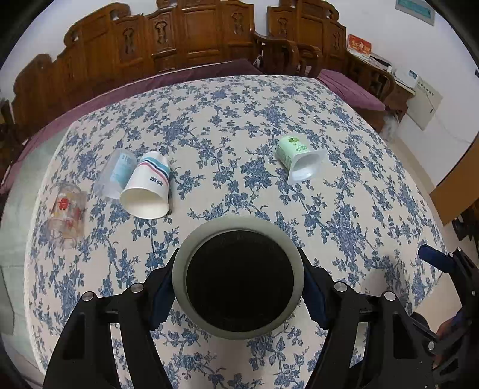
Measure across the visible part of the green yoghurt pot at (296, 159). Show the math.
Real span ≈ 7.9 cm
Edges: (275, 152), (317, 172)
Apparent span = √((317 − 275)² + (172 − 152)²) = 47 px
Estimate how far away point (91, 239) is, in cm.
22.7
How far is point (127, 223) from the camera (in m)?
0.247
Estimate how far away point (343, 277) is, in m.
0.214
